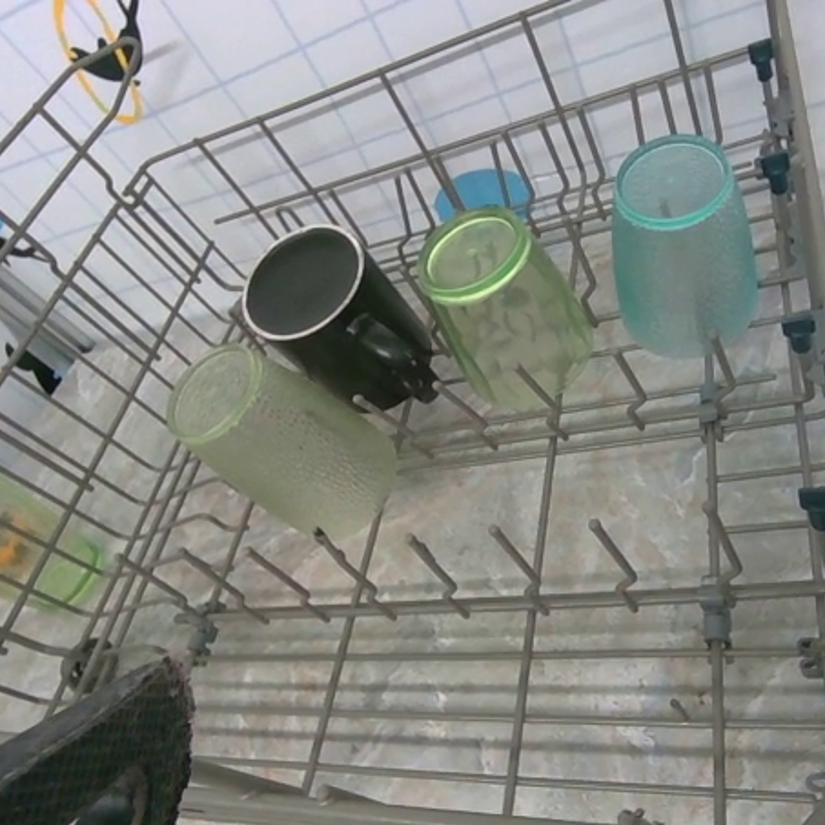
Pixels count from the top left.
est. length of the teal tumbler near (683, 246):
115 millimeters
the teal tumbler near (683, 246) measured width:
65 millimeters
closer to camera (the teal tumbler near (683, 246) vs the black mug):
The teal tumbler
camera depth of the dish rack:
364 millimeters
